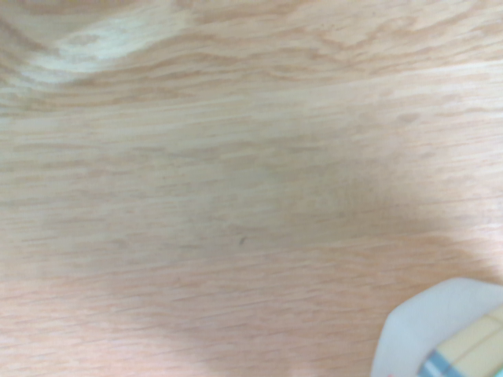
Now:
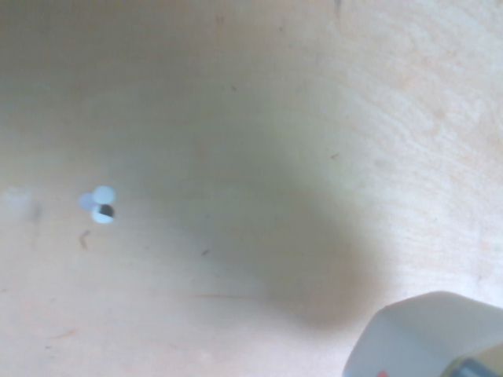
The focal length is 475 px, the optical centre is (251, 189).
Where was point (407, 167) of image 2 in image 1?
out of view
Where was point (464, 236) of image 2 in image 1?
out of view
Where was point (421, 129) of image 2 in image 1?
out of view
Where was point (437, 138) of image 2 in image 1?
out of view
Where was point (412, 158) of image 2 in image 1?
out of view
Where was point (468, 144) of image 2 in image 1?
out of view
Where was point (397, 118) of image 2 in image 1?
out of view
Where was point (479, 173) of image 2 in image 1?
out of view
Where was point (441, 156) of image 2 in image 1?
out of view
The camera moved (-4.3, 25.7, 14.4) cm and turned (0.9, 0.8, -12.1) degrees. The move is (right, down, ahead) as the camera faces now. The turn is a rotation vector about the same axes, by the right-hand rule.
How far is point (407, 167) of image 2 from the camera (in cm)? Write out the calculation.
Match in image 1: out of view, so can't triangulate
Depth by eye ≈ 16.5 cm
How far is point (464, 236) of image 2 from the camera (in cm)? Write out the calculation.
Match in image 1: out of view, so can't triangulate
Depth by eye ≈ 17.4 cm
